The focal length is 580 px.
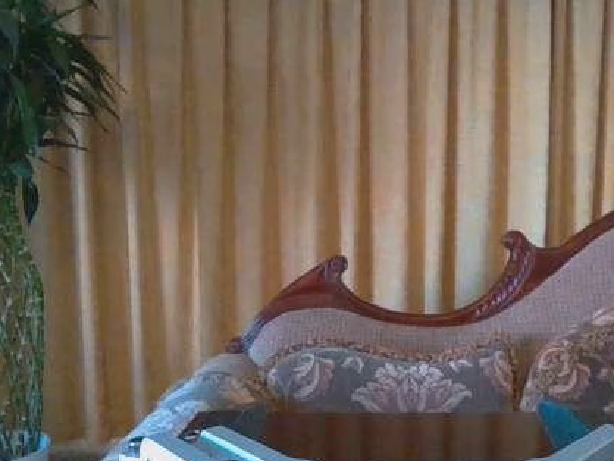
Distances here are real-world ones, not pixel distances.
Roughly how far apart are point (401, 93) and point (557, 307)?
3.475ft

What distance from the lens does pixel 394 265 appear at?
2.31 metres

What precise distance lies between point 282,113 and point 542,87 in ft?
3.36

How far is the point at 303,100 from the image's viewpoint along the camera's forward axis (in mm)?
2339

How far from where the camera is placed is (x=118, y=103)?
239.1cm

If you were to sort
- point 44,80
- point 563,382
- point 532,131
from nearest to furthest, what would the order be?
point 563,382 → point 44,80 → point 532,131

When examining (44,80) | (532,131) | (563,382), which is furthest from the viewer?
(532,131)

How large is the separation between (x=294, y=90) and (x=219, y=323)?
3.230 feet

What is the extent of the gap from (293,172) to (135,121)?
2.126 feet

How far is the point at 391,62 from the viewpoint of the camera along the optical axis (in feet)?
7.55

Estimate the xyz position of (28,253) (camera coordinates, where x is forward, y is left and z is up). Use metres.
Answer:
(1.833, 0.828, -0.073)

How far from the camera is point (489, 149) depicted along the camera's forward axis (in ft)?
7.42

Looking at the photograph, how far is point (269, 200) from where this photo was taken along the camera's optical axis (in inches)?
93.07

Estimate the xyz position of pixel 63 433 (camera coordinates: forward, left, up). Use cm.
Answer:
(246.5, 100.7, -85.0)

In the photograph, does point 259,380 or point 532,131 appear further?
point 532,131

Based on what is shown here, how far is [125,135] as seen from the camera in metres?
2.41

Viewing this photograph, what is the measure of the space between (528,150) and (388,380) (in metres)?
1.20

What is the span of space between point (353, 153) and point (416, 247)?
45.2 centimetres

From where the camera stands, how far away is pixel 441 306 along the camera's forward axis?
229.7 cm

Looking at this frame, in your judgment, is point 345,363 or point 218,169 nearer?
point 345,363

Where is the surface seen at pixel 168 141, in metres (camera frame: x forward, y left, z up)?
(2.396, 0.540, 0.346)

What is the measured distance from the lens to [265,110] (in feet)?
7.73

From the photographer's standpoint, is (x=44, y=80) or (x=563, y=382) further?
(x=44, y=80)
